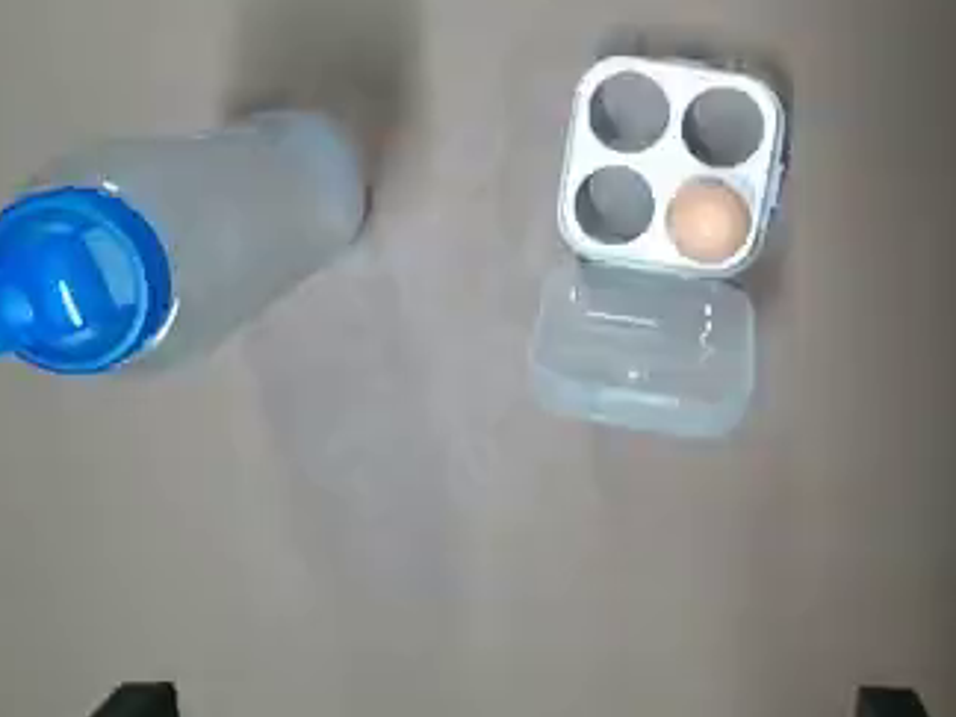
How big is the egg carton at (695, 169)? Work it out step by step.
Real span ≈ 10.8 cm
Edges: (564, 151), (777, 181)
Apparent span = √((777 - 564)² + (181 - 151)²) = 215 px
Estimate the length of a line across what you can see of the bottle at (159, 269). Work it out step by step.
Real span ≈ 8.5 cm
Edges: (135, 140), (176, 360)
Apparent span = √((176 - 135)² + (360 - 140)²) = 224 px
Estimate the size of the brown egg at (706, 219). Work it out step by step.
Real span ≈ 4.1 cm
Edges: (678, 191), (737, 250)
Apparent span = √((737 - 678)² + (250 - 191)²) = 83 px
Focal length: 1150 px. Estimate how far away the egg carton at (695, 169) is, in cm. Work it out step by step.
Depth = focal length × real span / apparent span = 1150 × 10.8 / 215 = 57.8 cm
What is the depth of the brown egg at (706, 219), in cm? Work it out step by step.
Depth = focal length × real span / apparent span = 1150 × 4.1 / 83 = 56.8 cm
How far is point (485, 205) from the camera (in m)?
0.612
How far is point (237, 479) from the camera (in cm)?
65.8
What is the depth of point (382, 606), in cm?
67.2
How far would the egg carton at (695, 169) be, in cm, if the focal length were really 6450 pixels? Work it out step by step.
Depth = focal length × real span / apparent span = 6450 × 10.8 / 215 = 324.0 cm
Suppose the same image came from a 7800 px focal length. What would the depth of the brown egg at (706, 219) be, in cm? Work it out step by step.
Depth = focal length × real span / apparent span = 7800 × 4.1 / 83 = 385.3 cm
